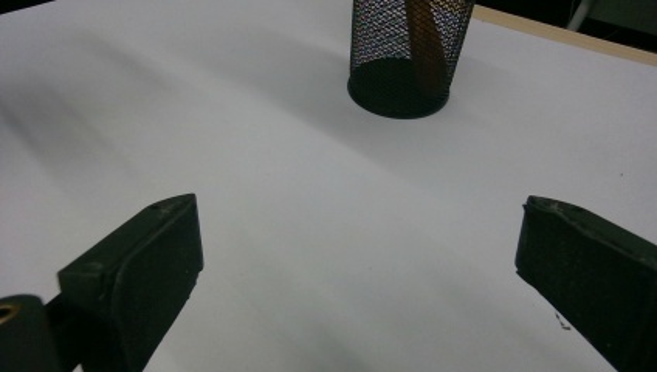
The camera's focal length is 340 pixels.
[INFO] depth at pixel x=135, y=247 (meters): 0.063
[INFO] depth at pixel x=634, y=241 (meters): 0.065
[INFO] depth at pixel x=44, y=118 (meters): 0.255
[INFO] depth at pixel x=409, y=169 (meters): 0.219
